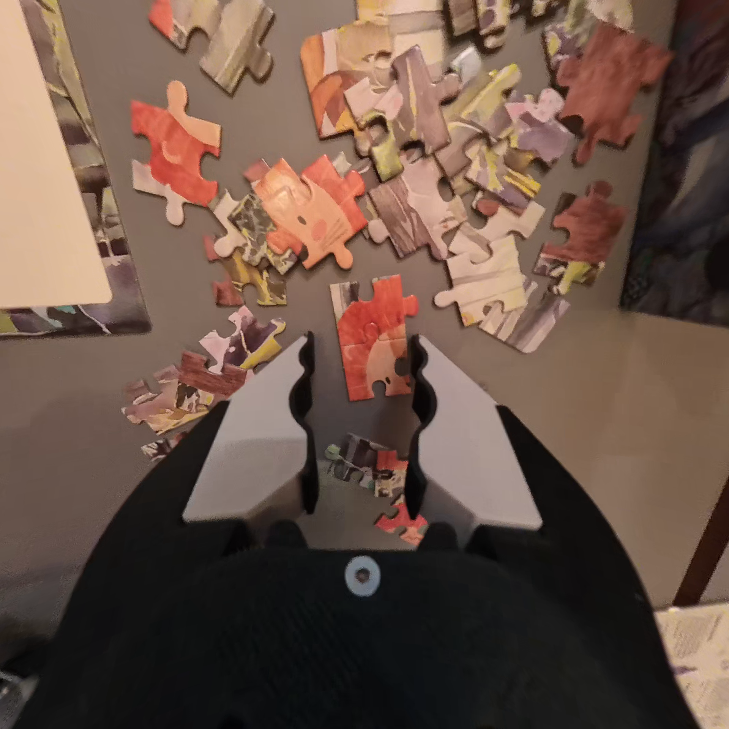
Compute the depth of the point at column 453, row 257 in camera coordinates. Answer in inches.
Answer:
Maybe 5.6 in.
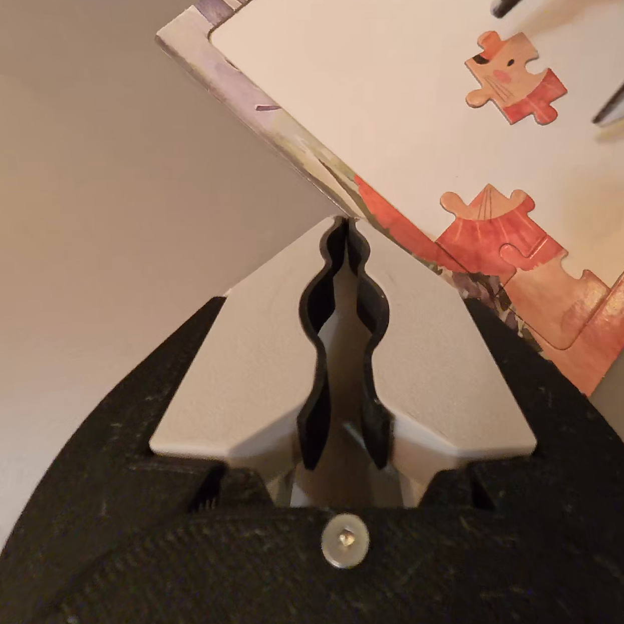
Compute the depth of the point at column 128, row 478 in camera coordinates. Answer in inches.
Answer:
Maybe 2.6 in.
